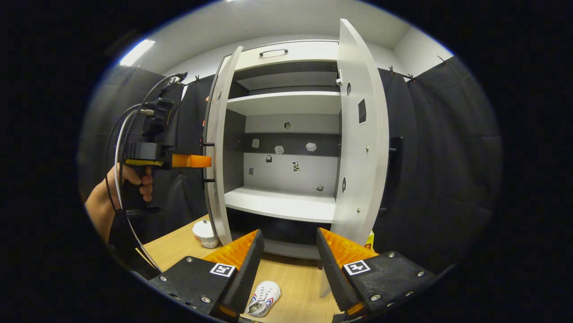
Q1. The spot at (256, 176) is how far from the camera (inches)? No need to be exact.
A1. 23 inches

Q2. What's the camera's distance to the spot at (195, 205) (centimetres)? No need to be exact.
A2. 62 centimetres

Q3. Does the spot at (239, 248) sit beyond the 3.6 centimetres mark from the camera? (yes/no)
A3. yes

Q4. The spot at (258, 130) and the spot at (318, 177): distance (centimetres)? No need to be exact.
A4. 31 centimetres

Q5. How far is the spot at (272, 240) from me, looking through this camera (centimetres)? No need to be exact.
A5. 46 centimetres

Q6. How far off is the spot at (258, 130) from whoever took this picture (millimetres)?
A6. 541 millimetres

